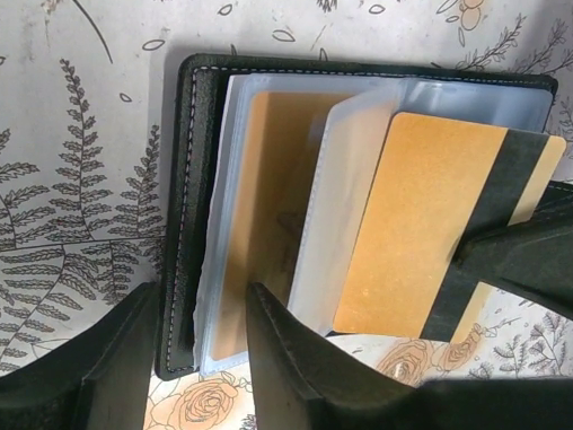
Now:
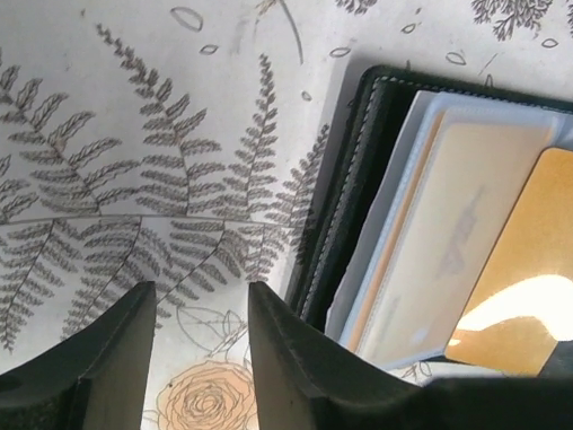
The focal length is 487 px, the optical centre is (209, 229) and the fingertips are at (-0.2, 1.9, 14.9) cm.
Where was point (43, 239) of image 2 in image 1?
out of view
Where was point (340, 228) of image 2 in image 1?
[190, 231]
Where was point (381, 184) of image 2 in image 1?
[215, 179]
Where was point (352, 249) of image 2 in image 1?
[203, 251]
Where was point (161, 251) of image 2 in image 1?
out of view
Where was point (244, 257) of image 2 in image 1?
[95, 278]
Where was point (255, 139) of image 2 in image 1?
[76, 153]
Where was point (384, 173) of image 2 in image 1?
[216, 167]
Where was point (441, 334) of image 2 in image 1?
[327, 311]
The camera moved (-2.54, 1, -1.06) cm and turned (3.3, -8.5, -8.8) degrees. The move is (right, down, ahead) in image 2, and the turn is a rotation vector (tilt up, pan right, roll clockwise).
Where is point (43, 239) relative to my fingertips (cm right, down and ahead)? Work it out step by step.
In image 1: out of view, so can't triangulate
Estimated depth ≈ 13.6 cm
Right of the camera = (x − centre x) × depth ÷ focal length = (43 − 209) × 13.6 ÷ 487 = -4.6 cm
Down from the camera = (y − centre y) × depth ÷ focal length = (239 − 229) × 13.6 ÷ 487 = 0.3 cm
Offset = (right, down, depth) − fingertips = (-4.6, 0.3, 13.6) − (-0.2, 1.9, 14.9) = (-4.4, -1.6, -1.3) cm
Between the fingers? no
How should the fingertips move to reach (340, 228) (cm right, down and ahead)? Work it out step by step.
In image 1: (190, 231)
Lens distortion: small
Without the rotation = (190, 231) rotated by (-3.3, 8.5, 8.8) degrees = (260, 262)
Parallax in x = 260 − 340 = -80 px
Pixels from centre = 260 − 209 = 51 px
Depth = (focal length × move right − pixels from centre × move ahead) ÷ parallax = (487 × (-2.54) − 51 × (-1.06)) ÷ (-80) = (-1236.98 − (-54.06)) ÷ (-80) = -1182.92 ÷ (-80) = 14.8 cm
Right of the camera = (x − centre x) × depth ÷ focal length = (340 − 209) × 14.8 ÷ 487 = 4.0 cm
Down from the camera = (y − centre y) × depth ÷ focal length = (228 − 229) × 14.8 ÷ 487 = 0.0 cm
Offset = (right, down, depth) − fingertips = (4.0, 0.0, 14.8) − (-0.2, 1.9, 14.9) = (4.2, -1.9, -0.1) cm
Between the fingers? maybe
